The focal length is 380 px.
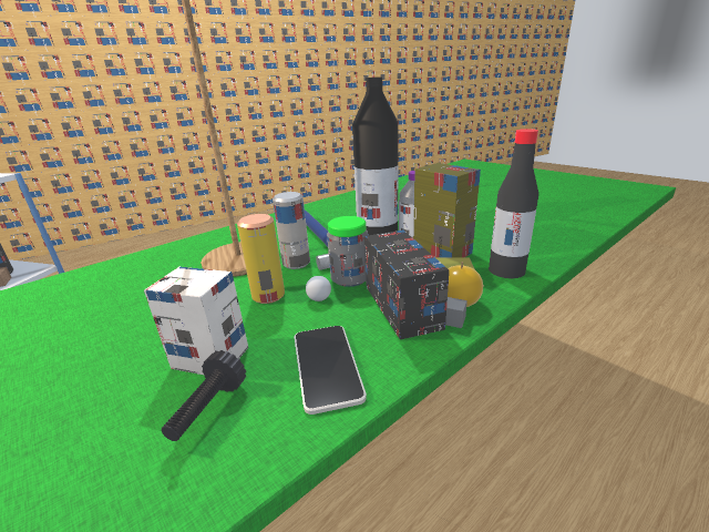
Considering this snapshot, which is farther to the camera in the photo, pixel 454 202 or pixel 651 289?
pixel 651 289

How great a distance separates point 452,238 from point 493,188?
0.525m

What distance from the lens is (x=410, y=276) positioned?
464mm

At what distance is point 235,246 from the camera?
28.73 inches

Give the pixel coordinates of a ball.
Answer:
(318, 288)

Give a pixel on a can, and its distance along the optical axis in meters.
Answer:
(291, 229), 0.666 meters

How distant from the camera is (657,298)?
6.194ft

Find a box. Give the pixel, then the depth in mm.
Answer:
(196, 316), 417 mm

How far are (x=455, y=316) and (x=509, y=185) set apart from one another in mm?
225

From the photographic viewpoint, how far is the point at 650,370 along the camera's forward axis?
1.454 m

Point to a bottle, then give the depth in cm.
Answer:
(377,161), 70.9 cm

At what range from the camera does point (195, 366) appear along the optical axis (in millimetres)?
457

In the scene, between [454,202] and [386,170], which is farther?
[386,170]

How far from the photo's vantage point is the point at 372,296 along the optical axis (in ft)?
1.969

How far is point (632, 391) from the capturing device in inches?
53.81

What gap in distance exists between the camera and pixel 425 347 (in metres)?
0.486

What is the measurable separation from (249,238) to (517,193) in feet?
1.327

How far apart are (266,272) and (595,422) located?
1.263 metres

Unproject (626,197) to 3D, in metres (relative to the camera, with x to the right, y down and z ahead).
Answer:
(0.699, -0.175, 0.974)

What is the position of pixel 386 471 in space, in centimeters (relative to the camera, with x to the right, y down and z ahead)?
(9.5, 61.8, 114.0)

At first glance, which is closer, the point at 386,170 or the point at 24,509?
the point at 24,509
